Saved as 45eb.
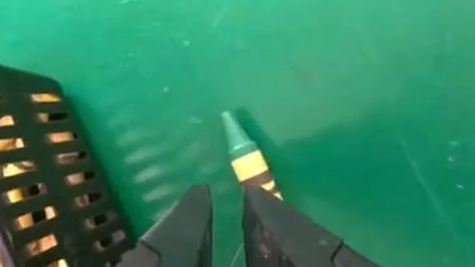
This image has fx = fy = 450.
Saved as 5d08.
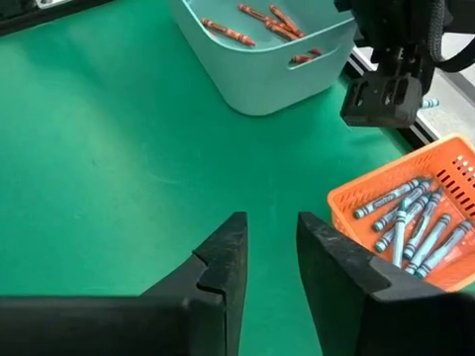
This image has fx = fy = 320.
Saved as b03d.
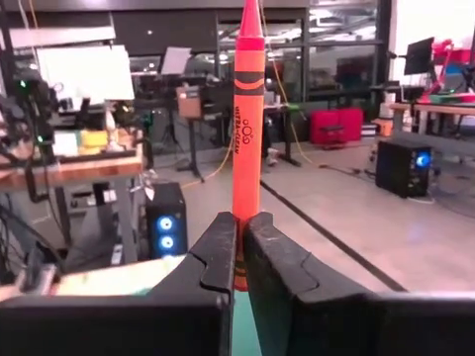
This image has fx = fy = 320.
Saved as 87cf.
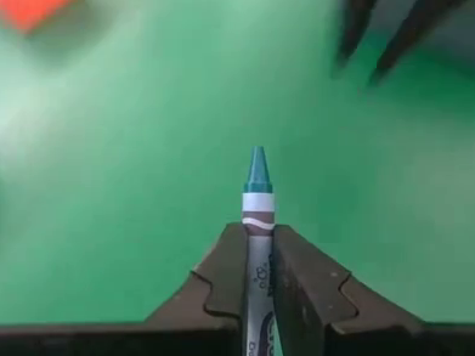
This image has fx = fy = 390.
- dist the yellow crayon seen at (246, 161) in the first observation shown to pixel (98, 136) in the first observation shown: 5.7 centimeters
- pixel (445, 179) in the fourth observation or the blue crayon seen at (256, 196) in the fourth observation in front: The blue crayon seen at (256, 196) in the fourth observation
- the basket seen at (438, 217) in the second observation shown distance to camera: 31.6 centimeters
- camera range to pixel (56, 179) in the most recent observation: 32.1 centimeters
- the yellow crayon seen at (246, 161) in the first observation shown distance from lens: 12.0 centimeters
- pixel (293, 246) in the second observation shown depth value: 31.5 centimeters
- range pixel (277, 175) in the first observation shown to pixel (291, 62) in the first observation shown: 3.0 centimeters
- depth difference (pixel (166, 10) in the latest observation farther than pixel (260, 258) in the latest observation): 32.6 centimeters
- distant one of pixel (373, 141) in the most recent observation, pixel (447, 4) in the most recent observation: Pixel (373, 141) in the most recent observation
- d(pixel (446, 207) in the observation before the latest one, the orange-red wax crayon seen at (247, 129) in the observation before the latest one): 324.7 centimeters
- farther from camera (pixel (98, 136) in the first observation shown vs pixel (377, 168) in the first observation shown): Pixel (98, 136) in the first observation shown
